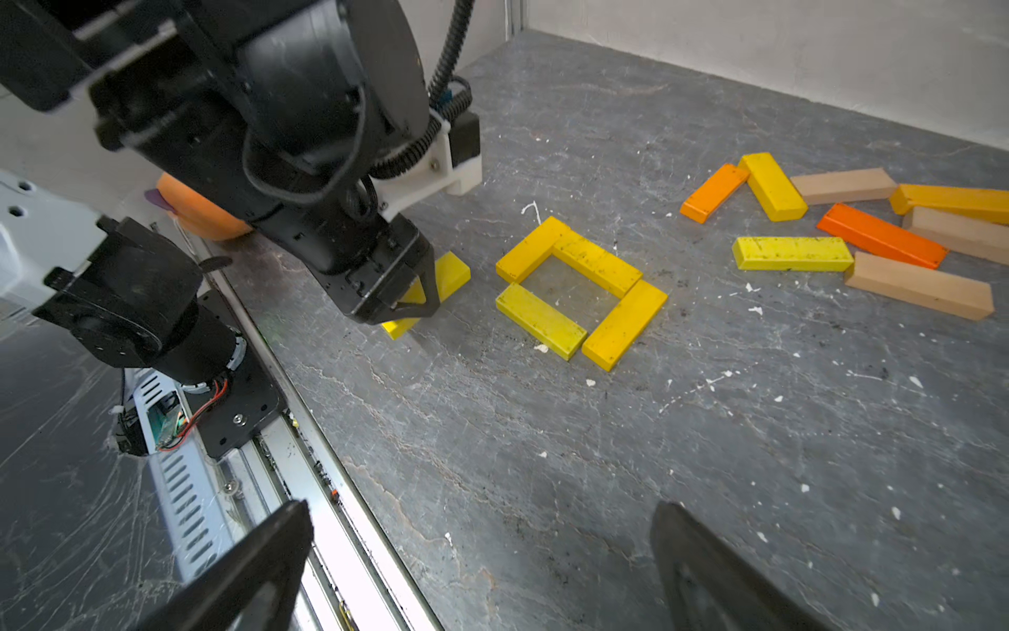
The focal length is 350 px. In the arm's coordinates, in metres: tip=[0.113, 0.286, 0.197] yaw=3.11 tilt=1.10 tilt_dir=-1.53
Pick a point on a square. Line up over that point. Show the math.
Square: pixel (598, 266)
Going straight down, the gripper lands at: (522, 563)
Error right in the picture ≈ 0.089 m
Error up in the picture ≈ 0.233 m
Picture right, in the arm's axes = (cos(yaw), sin(yaw)) = (cos(3.11), sin(3.11)) = (-1.000, 0.032)
Picture up, in the arm's axes = (-sin(yaw), cos(yaw)) = (-0.032, -1.000)
Move = error right × picture right + error up × picture up = 0.089 × (-1.000, 0.032) + 0.233 × (-0.032, -1.000) = (-0.096, -0.230) m
Goal = tip + move = (0.113, 0.286) + (-0.096, -0.230) = (0.017, 0.056) m
Distance to move = √((-0.096)² + (-0.230)²) = 0.249 m
Lined up to begin with (within 0.02 m)? 0.249 ≥ 0.02, so no
